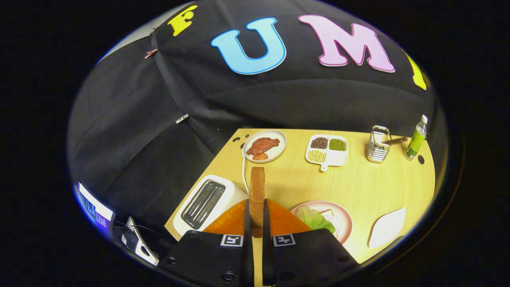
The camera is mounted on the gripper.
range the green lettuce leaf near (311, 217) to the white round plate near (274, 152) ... 345 mm
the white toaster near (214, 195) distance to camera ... 275 mm
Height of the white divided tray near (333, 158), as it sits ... 19 mm
